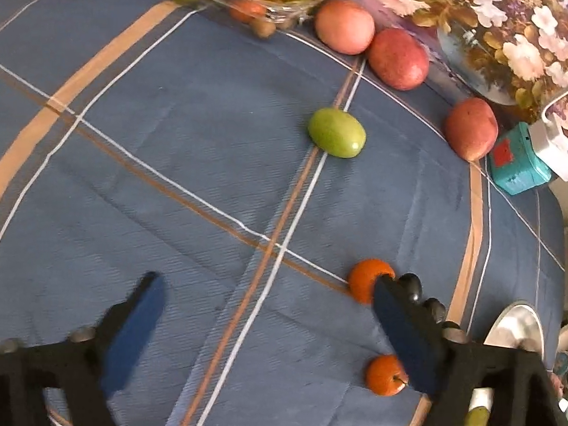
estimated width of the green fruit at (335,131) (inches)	2
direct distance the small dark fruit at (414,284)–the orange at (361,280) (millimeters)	56
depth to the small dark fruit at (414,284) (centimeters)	21
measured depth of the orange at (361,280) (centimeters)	20
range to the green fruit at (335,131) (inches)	9
